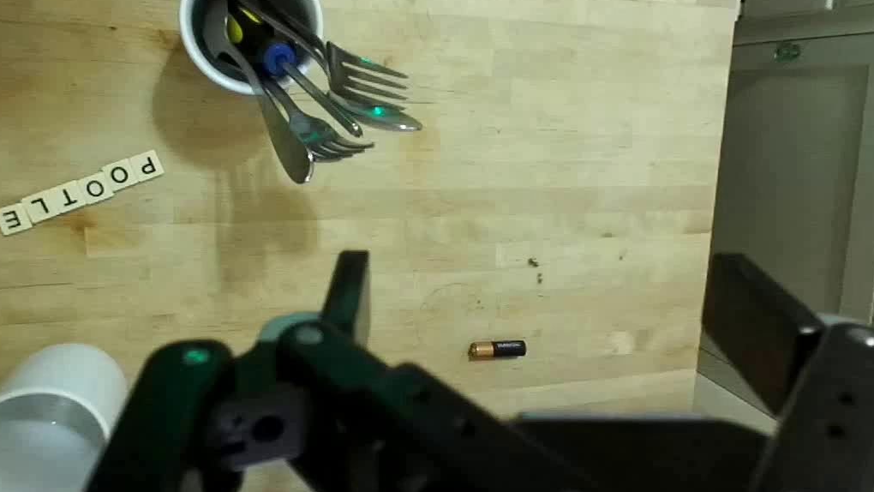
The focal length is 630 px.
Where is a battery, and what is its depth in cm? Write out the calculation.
Position in the image: (498, 349)
Opposite edges: (467, 351), (526, 347)
Span in the image = √((526 − 467)² + (351 − 347)²) = 59 px
True span ≈ 5.4 cm
Distance = focal length × true span ÷ span in the image = 630 × 5.4 ÷ 59 = 57.7 cm
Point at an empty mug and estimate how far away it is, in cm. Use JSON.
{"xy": [32, 446], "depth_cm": 42.7}
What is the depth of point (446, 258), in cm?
53.7
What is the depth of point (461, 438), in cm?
8.3
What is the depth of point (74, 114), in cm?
43.6
